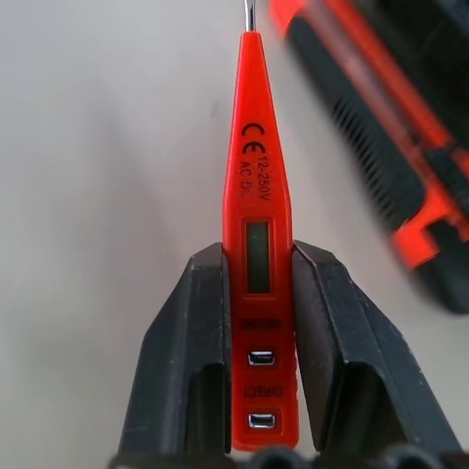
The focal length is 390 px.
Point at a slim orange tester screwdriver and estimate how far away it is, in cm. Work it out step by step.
Location: (253, 194)
Edge pixels: (223, 241), (292, 239)
Apparent size = √((292 - 223)² + (241 - 239)²) = 69 px
Actual size ≈ 1.5 cm
Depth = focal length · actual size / apparent size = 390 · 1.5 / 69 = 8.5 cm
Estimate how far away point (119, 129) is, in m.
0.135
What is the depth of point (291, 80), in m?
0.148
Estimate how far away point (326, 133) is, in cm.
14.2
